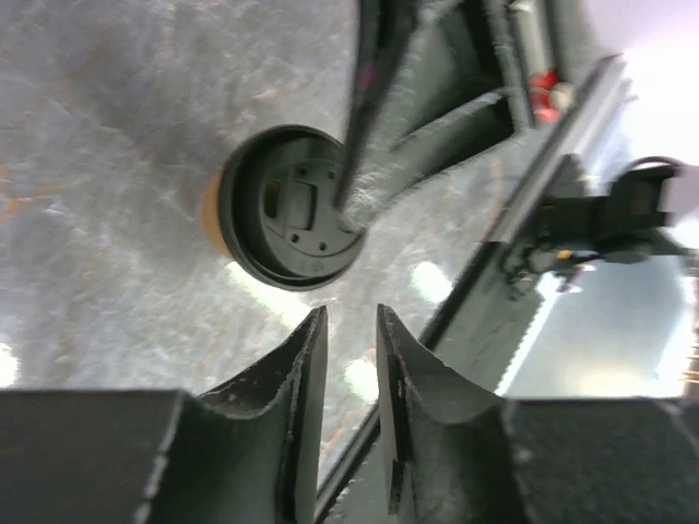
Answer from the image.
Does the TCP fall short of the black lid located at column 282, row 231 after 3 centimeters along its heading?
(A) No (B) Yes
(B)

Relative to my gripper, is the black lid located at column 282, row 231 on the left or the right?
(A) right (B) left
(B)

